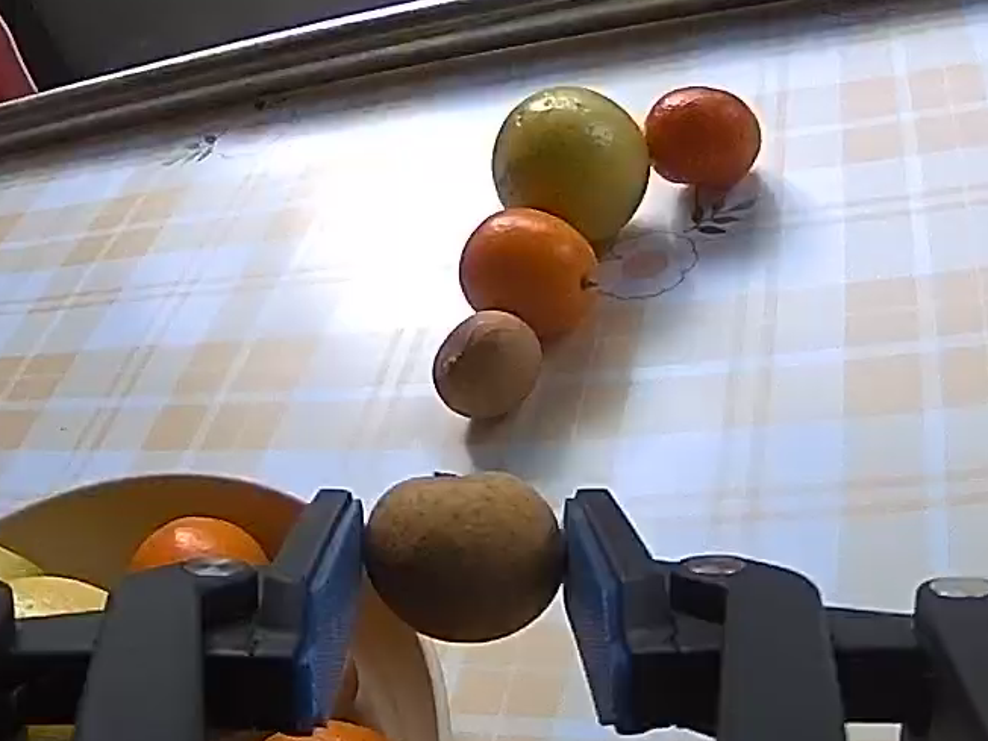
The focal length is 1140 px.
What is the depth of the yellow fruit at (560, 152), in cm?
33.4
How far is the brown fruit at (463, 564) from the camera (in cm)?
14.2
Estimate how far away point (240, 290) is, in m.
0.397
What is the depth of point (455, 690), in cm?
23.6
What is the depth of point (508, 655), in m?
0.239
